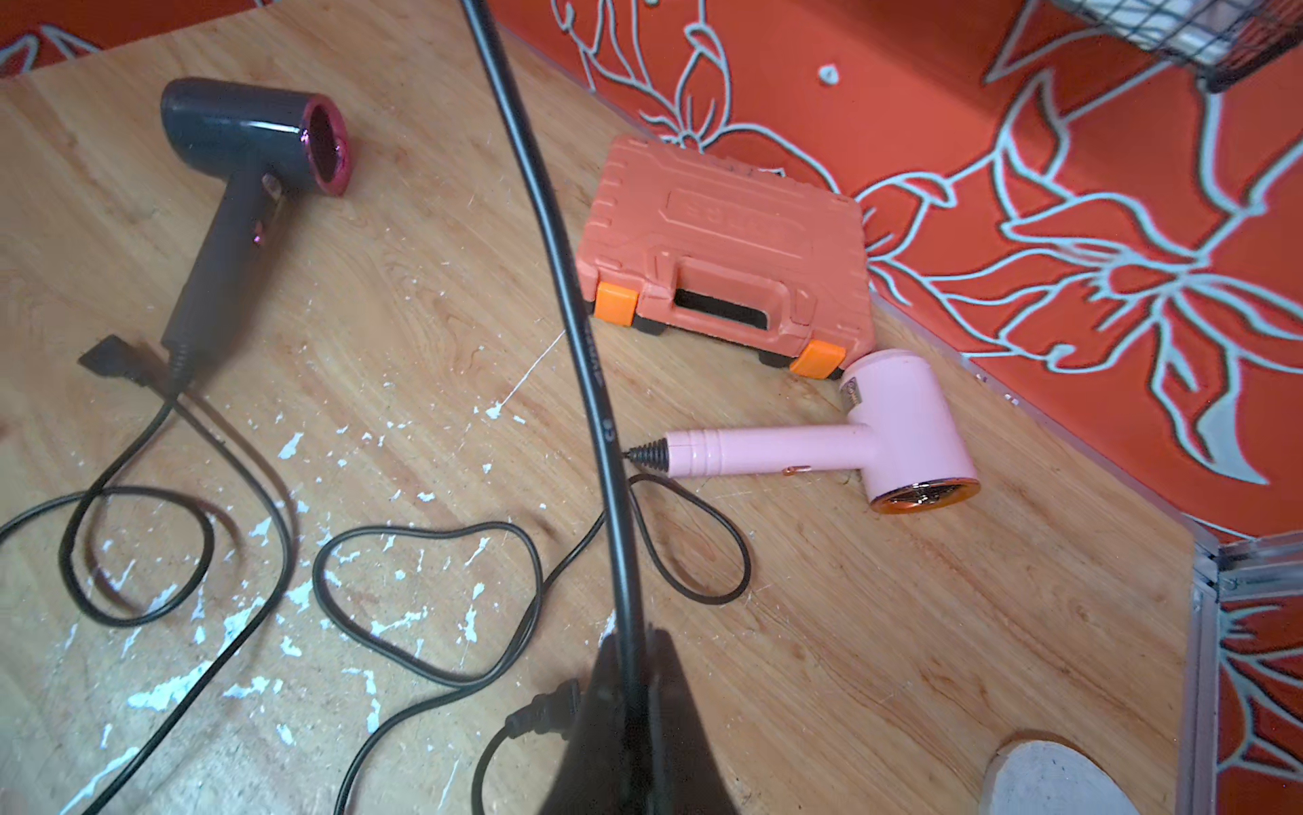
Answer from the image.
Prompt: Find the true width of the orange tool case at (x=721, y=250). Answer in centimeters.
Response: 25.9 centimeters.

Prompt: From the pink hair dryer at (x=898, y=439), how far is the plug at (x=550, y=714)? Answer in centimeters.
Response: 29.9 centimeters.

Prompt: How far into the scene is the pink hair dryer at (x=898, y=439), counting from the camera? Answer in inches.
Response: 13.6 inches.

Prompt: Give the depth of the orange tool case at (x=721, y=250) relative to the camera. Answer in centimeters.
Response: 41.0 centimeters.

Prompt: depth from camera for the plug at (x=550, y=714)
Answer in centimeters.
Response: 27.1 centimeters.

